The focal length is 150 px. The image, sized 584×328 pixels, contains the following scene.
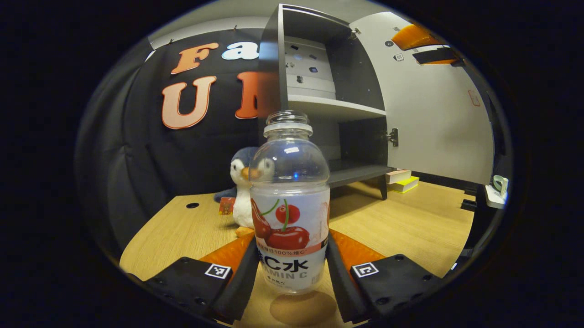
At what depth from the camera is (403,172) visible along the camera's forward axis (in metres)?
0.463

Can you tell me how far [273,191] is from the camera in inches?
3.70

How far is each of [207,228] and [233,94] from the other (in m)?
0.643

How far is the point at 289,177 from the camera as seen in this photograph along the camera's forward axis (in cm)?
9.5

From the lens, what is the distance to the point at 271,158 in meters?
0.100

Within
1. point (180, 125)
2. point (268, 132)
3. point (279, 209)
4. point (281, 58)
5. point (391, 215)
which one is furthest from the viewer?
point (180, 125)

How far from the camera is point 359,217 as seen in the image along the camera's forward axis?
0.340 m

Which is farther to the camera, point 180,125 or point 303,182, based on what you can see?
point 180,125

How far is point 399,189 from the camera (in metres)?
0.443

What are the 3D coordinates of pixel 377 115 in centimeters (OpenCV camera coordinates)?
(26.9, -18.0, 36.9)

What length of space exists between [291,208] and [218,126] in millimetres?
647

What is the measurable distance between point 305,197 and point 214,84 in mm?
757

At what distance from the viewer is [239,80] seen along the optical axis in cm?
57.1

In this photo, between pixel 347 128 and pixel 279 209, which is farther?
pixel 347 128

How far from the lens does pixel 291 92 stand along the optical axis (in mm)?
557

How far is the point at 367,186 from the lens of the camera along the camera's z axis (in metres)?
0.563

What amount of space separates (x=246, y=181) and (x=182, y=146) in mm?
518

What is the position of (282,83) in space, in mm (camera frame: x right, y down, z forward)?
(-16, -182, 238)

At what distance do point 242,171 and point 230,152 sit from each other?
0.410 metres

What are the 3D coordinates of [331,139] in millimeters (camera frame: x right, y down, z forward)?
(169, -130, 582)

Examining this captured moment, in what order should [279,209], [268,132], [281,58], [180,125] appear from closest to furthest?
[279,209] → [268,132] → [281,58] → [180,125]

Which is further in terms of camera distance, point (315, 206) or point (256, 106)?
point (256, 106)

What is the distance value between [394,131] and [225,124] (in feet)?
2.187
